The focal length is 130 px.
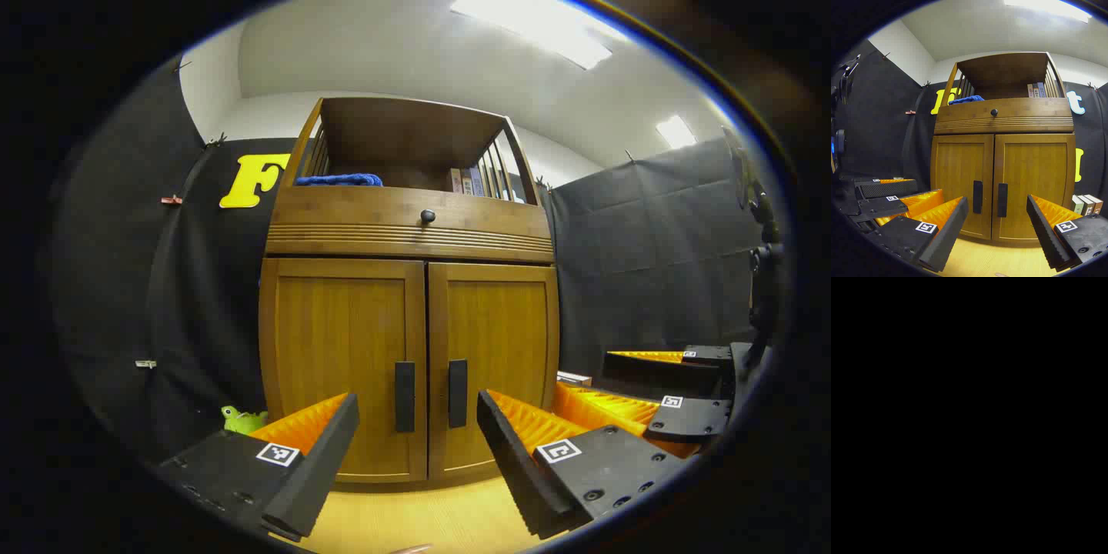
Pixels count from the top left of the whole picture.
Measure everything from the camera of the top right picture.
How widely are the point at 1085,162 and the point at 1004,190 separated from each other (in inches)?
36.00

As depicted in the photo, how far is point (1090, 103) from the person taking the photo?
28.86 inches

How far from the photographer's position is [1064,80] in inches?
36.65

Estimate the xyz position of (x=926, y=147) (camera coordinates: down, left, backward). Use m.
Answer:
(0.098, 0.416, -1.135)

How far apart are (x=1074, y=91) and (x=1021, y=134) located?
43.83 inches

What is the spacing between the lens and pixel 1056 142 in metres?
0.339

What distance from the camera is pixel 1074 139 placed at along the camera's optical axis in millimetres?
308

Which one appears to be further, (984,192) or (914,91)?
(914,91)

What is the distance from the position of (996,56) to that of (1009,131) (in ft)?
2.028

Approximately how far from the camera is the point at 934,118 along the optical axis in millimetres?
1197

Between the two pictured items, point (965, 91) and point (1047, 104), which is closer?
point (1047, 104)

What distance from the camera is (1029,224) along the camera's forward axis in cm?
31.3

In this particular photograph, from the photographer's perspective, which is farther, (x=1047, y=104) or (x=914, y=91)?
(x=914, y=91)

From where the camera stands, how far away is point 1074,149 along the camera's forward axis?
0.994 feet

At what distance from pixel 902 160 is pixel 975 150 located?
986 millimetres

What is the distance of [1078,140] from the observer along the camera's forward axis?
74.3 cm

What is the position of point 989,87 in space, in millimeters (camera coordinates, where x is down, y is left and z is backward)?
(-504, -149, -982)
